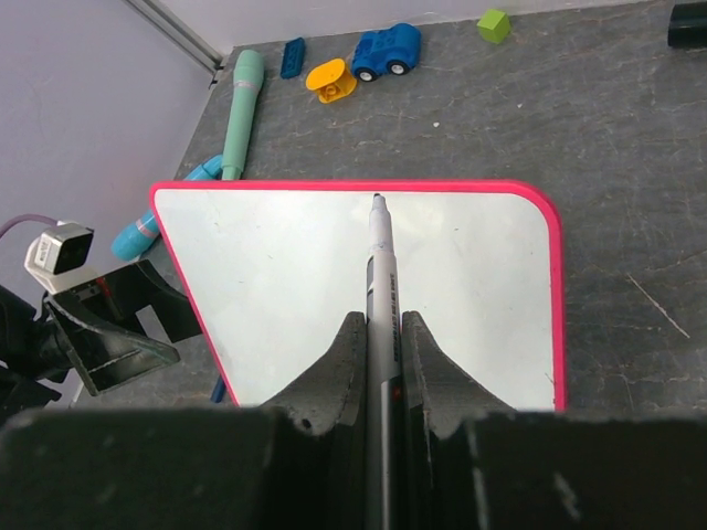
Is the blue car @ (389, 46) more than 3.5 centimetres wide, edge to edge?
yes
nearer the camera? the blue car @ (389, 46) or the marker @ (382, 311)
The marker sits closer.
